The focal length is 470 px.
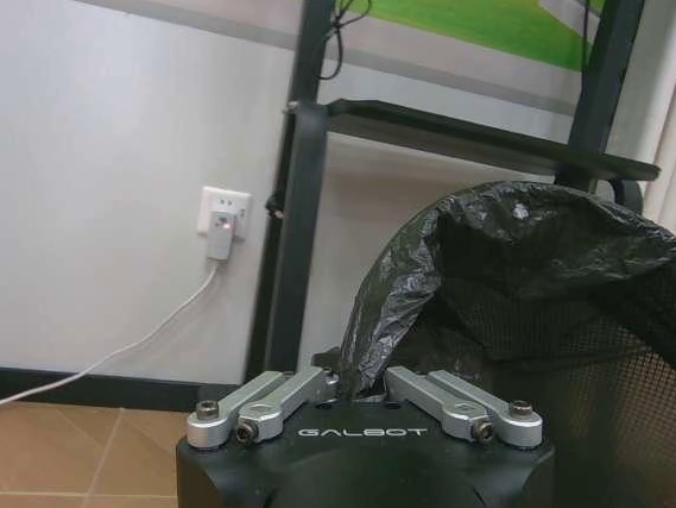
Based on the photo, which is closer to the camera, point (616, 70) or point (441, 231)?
point (441, 231)

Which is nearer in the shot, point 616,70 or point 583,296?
point 583,296

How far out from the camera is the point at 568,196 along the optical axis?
0.761ft

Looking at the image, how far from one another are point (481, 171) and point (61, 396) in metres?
0.896

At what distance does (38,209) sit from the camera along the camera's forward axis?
30.18 inches

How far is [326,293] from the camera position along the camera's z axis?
906mm

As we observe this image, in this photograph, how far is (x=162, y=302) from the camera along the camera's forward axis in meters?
0.843

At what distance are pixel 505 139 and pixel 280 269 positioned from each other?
326 mm

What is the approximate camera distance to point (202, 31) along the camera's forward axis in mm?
766

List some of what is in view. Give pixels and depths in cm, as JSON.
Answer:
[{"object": "bin", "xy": [607, 353], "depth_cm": 27.1}]

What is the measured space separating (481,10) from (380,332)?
33.99 inches

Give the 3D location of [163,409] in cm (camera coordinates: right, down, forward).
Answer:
(-33.3, 29.6, 87.5)

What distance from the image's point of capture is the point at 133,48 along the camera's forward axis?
74.9 centimetres

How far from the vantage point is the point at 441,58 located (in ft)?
2.834

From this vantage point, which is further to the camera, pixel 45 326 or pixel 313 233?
pixel 45 326

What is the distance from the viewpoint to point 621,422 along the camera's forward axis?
10.55 inches

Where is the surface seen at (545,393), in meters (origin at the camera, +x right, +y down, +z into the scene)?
(0.124, 0.083, 0.281)

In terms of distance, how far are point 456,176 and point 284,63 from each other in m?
0.387
